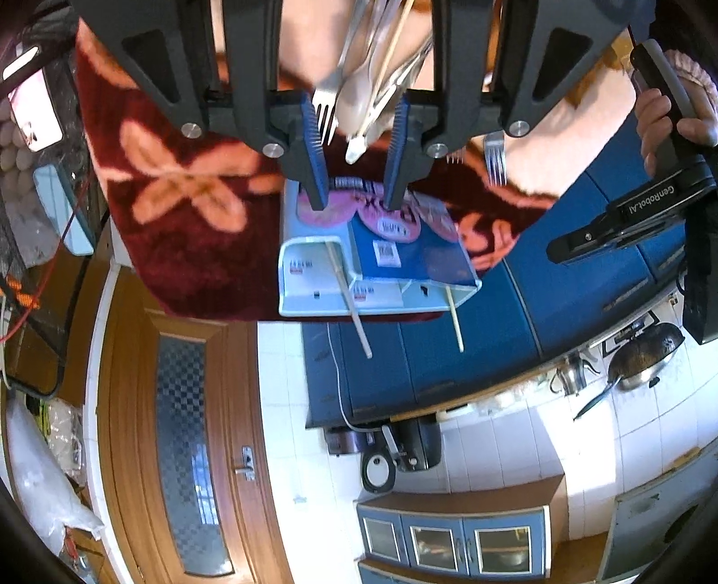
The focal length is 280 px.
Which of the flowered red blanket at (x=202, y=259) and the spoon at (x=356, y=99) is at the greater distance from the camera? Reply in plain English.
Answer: The flowered red blanket, I'd say.
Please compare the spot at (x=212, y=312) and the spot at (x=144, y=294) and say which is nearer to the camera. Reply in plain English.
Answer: The spot at (x=212, y=312) sits closer.
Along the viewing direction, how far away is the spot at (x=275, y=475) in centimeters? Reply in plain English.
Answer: Depth: 107.4 cm.
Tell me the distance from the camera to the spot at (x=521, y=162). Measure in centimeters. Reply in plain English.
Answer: About 26.0 cm from the camera.
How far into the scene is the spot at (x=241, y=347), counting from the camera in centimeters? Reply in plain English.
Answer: It's roughly 134.2 cm from the lens.
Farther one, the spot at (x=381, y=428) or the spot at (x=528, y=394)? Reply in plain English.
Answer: The spot at (x=381, y=428) sits farther back.
